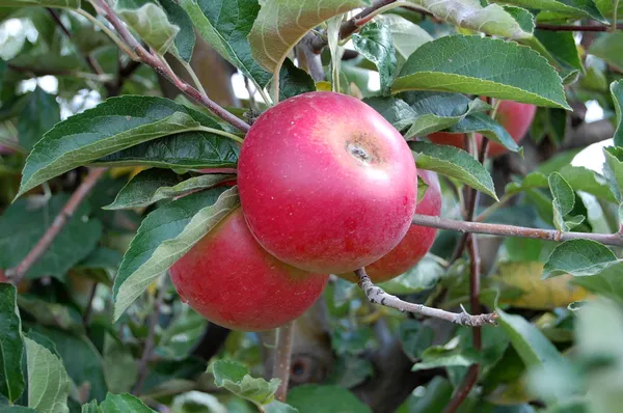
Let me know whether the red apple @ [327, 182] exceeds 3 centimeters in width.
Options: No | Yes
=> Yes
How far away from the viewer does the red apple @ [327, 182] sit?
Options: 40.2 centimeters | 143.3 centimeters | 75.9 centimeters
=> 40.2 centimeters
